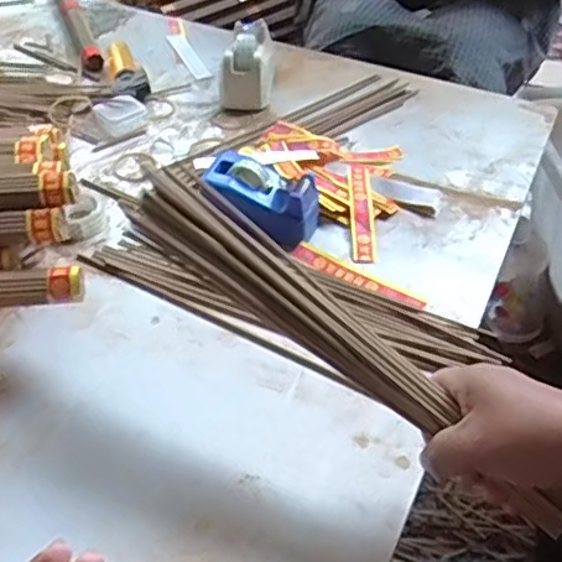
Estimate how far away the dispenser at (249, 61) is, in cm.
79.7
